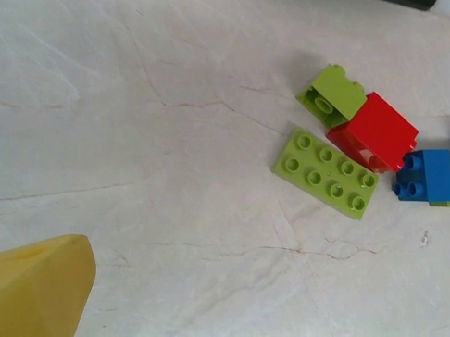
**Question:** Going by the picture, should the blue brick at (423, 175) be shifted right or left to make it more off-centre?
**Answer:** right

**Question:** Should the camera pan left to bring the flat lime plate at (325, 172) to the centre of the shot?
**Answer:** no

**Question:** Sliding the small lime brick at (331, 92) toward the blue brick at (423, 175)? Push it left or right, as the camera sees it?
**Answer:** right

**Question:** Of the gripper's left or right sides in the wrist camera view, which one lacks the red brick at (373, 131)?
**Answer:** left

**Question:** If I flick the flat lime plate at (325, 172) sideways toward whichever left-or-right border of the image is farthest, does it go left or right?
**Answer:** left

